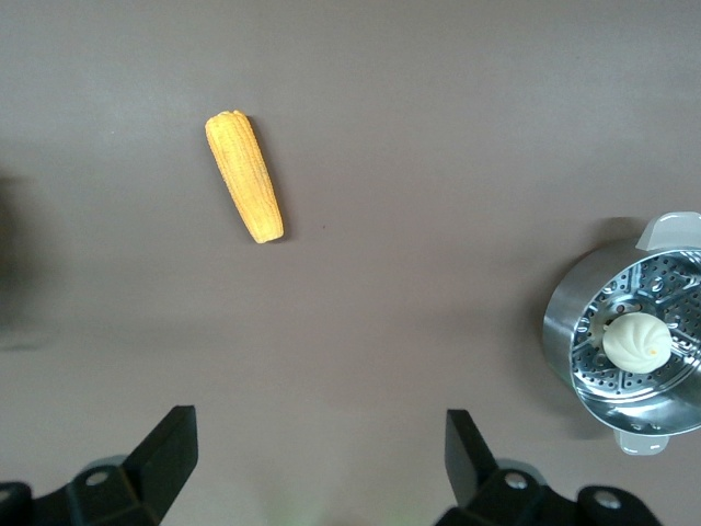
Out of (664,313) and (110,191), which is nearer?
(110,191)

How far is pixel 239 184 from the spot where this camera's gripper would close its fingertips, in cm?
37.3

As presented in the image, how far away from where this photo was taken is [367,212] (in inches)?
20.99

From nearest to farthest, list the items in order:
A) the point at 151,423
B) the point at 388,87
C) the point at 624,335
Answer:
the point at 388,87, the point at 624,335, the point at 151,423

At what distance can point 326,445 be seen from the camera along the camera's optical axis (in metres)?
0.616

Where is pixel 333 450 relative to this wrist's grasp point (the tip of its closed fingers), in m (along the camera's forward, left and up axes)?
(0.454, 0.018, -0.213)

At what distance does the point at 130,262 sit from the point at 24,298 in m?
0.158

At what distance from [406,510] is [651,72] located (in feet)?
2.216

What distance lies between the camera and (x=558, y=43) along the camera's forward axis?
486 mm

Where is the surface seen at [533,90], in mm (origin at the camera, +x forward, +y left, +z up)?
(498, -214, 206)

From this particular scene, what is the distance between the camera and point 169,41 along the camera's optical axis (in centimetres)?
48.6

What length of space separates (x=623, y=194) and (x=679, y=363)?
0.795ft

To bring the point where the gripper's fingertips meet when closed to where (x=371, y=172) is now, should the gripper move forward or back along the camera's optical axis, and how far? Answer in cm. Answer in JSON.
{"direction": "forward", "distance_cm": 35.8}

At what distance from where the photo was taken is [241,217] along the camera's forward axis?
50.2cm

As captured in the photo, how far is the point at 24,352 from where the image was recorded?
0.582m

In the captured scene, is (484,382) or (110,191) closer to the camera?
(110,191)

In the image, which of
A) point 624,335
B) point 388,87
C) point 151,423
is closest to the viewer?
point 388,87

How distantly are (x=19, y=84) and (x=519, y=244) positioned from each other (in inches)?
25.17

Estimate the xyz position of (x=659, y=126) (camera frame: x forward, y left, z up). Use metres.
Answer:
(0.508, -0.371, 0.167)

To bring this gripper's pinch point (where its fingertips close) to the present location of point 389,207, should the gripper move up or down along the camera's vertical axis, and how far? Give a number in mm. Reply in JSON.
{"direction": "up", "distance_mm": 131}

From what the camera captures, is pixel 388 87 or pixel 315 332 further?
pixel 315 332

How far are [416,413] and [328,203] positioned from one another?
32.2 centimetres

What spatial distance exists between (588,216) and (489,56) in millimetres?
233

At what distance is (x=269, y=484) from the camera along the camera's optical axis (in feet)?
2.079

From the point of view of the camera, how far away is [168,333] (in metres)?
0.574

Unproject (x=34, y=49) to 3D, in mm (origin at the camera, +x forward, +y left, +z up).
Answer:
(489, 370, 250)

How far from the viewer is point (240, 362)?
0.584 meters
